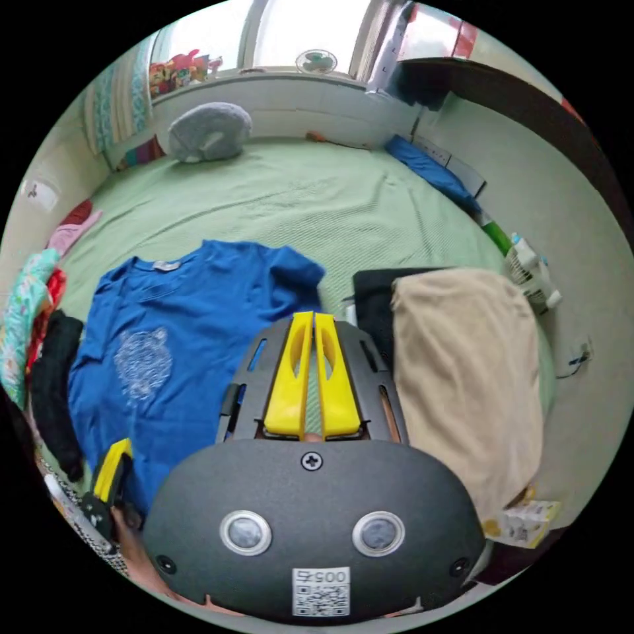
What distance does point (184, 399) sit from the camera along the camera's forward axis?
188 mm

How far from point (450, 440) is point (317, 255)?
30.7 centimetres

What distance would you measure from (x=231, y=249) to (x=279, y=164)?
19.63 inches

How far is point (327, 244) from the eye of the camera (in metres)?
0.324

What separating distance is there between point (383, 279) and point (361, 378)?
16.0 centimetres

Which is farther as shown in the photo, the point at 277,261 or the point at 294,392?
the point at 277,261

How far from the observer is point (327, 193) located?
0.430 meters

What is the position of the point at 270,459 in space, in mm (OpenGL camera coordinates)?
(-14, -41, -43)

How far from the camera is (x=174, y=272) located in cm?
25.8

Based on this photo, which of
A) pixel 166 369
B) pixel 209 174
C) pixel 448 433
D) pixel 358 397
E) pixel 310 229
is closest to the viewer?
pixel 358 397

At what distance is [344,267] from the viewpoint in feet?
0.988

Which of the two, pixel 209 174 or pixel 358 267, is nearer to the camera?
pixel 358 267

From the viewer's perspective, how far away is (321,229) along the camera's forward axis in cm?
34.0

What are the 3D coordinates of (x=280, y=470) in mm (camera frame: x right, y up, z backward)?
(-11, -43, -41)

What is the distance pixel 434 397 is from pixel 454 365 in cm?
2.8

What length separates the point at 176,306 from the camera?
23.0 cm

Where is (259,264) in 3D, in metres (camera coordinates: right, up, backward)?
(-0.095, 0.089, -0.279)

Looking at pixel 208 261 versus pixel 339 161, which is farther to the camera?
pixel 339 161

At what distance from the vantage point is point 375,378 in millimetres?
74

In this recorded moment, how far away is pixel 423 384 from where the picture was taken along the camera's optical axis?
0.118 metres

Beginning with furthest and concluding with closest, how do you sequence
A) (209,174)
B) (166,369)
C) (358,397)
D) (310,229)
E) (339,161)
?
(339,161)
(209,174)
(310,229)
(166,369)
(358,397)

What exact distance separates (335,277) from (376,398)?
0.801 ft

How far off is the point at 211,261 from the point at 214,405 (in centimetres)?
22.3
